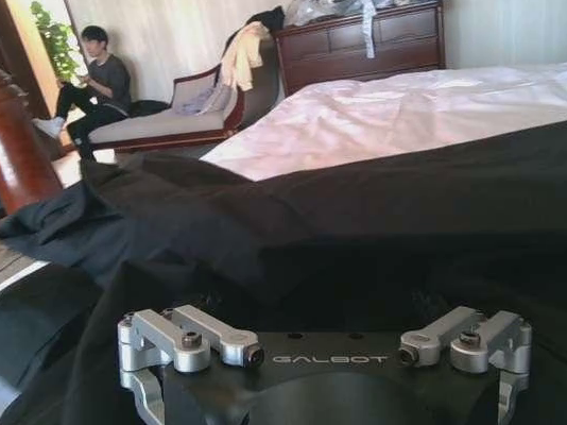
Query: how far between the spot at pixel <115, 113> and the spot at pixel <170, 9>
A: 0.5 m B: 1.1 m
Result: B: 1.1 m
Query: ok so the spot at pixel <166, 66> and the spot at pixel <45, 79>, which one is further away from the camera in this shot
A: the spot at pixel <45, 79> B: the spot at pixel <166, 66>
Result: A: the spot at pixel <45, 79>
Query: What distance separates the spot at pixel <528, 13> from the camera?
A: 12.7 m B: 6.0 m C: 2.8 m
Result: C: 2.8 m
Query: Tell me the distance from the viewpoint to the spot at pixel <115, 113>.
A: 5.6 m B: 3.7 m
Result: B: 3.7 m
